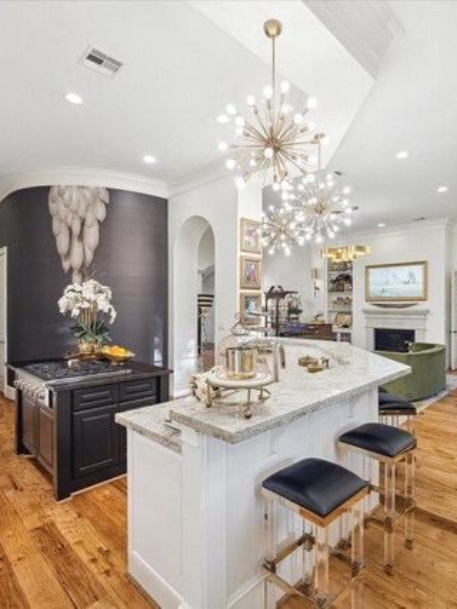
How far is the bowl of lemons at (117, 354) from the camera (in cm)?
339.3
